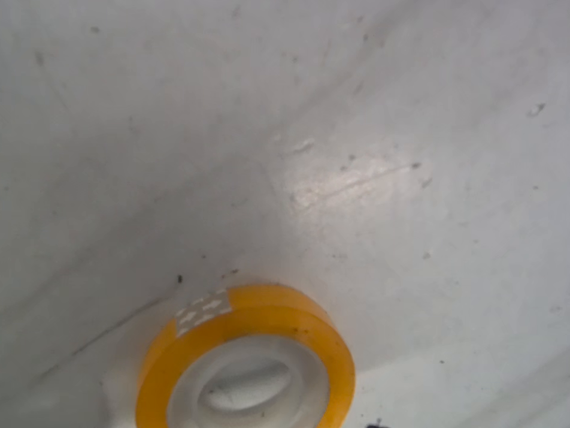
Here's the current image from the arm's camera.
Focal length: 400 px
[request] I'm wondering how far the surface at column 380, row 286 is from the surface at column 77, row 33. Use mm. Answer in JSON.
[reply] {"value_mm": 83}
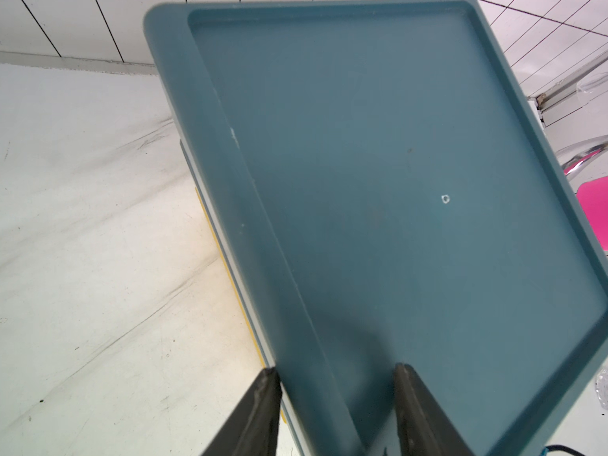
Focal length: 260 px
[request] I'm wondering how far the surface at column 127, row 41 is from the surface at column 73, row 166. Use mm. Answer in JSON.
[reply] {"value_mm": 140}
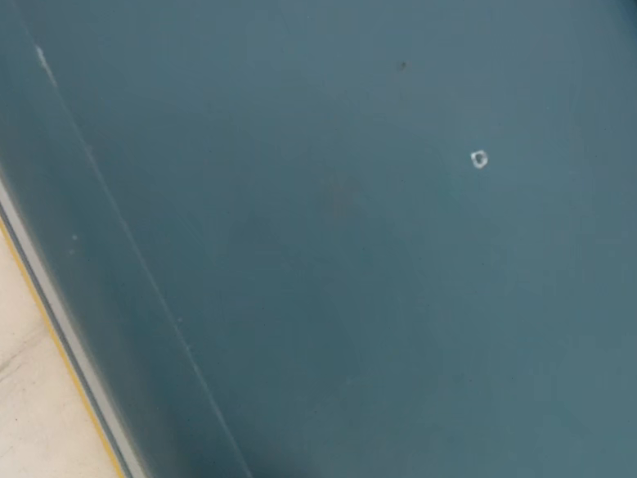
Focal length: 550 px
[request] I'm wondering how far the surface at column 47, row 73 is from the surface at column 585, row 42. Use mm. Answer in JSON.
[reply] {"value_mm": 136}
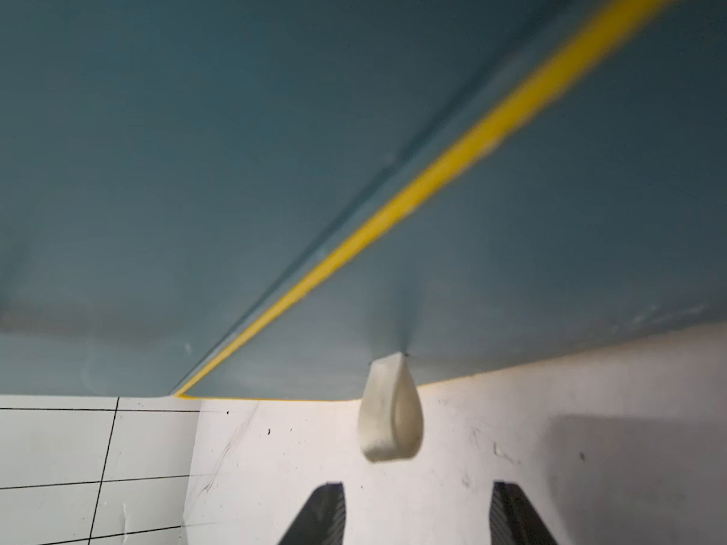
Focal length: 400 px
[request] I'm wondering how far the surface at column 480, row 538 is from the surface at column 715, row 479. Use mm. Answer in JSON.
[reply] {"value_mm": 66}
